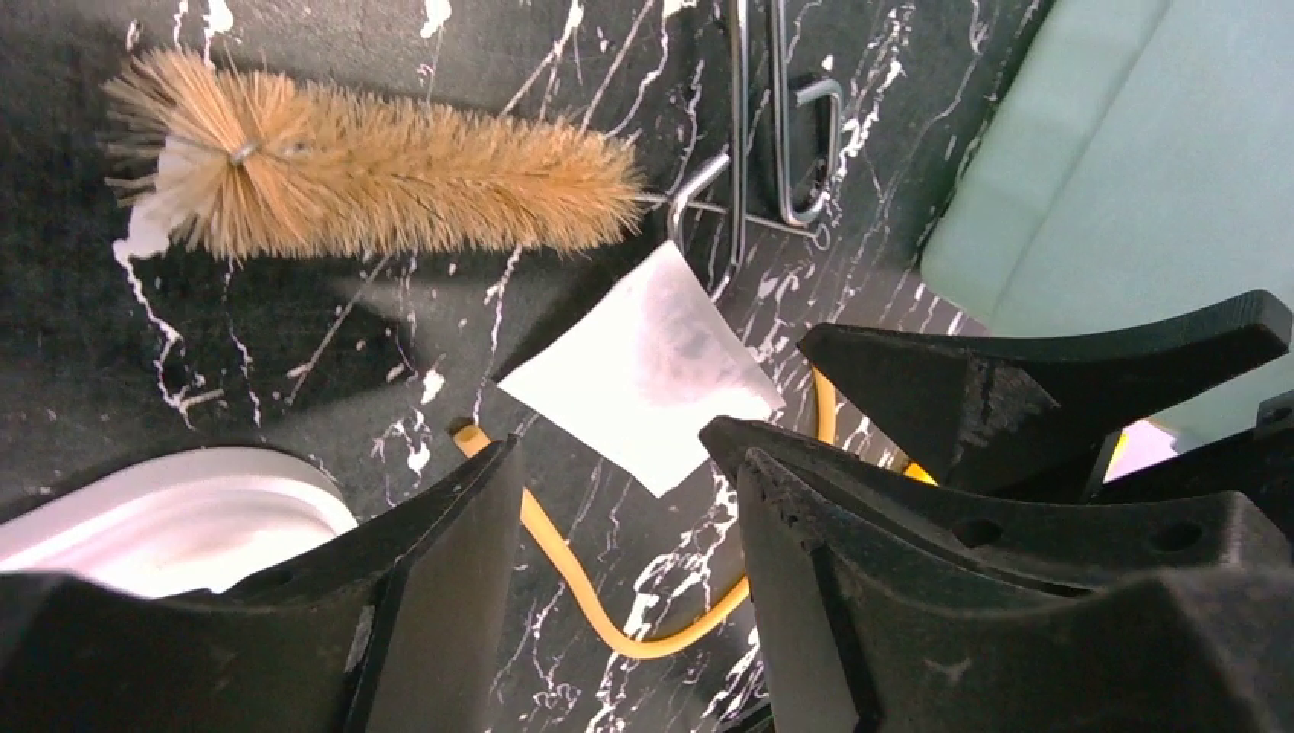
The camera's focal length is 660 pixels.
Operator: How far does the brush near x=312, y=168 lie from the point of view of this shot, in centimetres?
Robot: Around 9.6 centimetres.
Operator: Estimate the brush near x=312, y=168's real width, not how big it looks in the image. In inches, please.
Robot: Around 1.0 inches.
